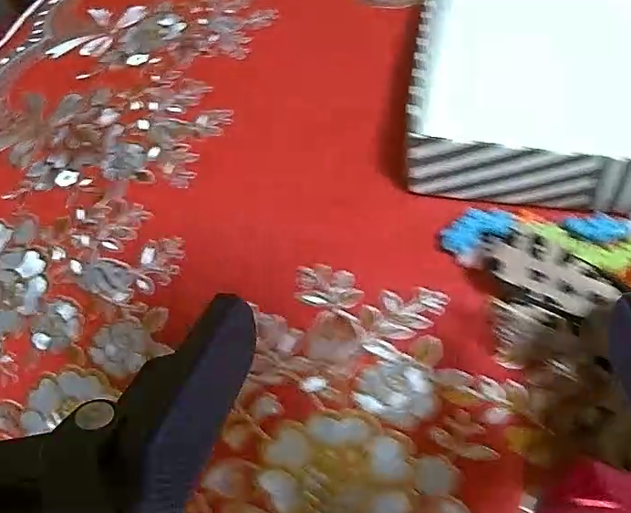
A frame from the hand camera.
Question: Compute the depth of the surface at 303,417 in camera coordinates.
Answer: 20.0 cm

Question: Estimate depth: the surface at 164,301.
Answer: 23.6 cm

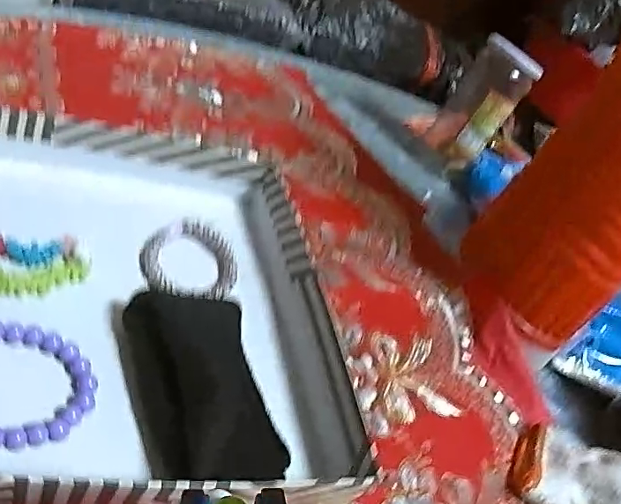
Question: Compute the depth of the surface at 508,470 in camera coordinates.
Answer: 31.9 cm

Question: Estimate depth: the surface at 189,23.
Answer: 66.6 cm

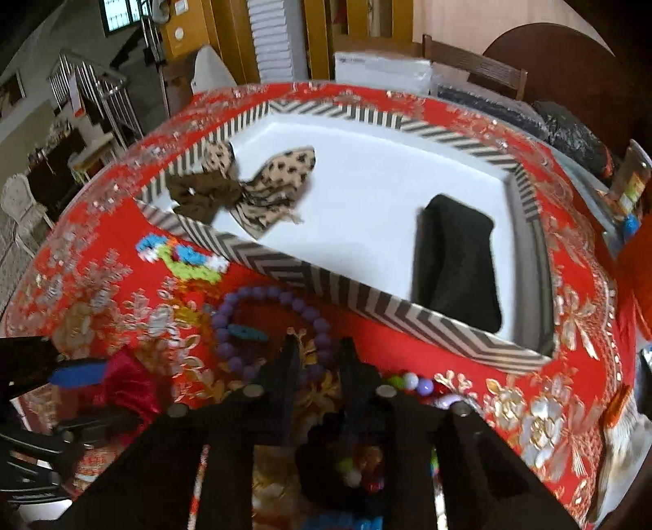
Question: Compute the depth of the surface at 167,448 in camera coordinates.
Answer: 4.8 cm

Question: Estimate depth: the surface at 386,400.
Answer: 7.4 cm

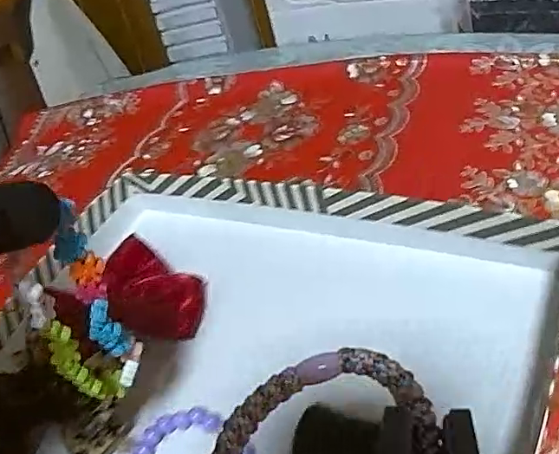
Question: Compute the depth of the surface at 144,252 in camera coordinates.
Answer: 33.3 cm

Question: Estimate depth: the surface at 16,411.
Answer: 25.6 cm

